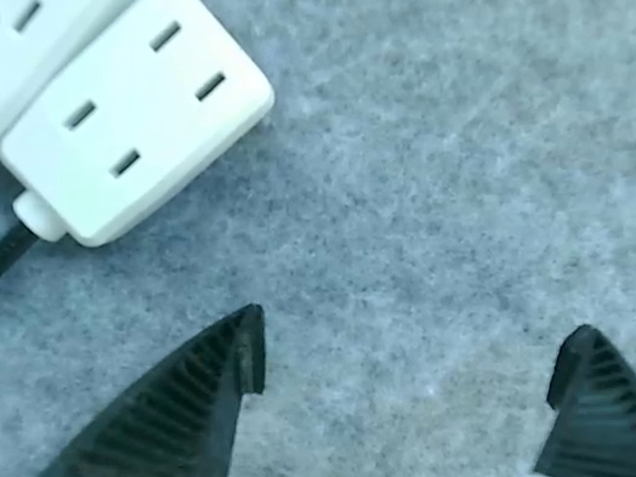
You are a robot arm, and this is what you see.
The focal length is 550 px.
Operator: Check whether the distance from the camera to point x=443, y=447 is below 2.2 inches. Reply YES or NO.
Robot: NO
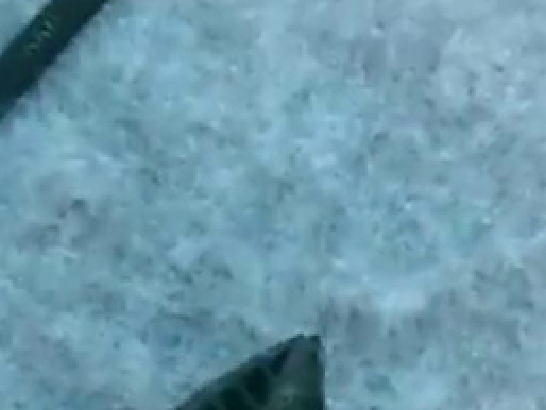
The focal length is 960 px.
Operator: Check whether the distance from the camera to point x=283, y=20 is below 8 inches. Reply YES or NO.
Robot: YES
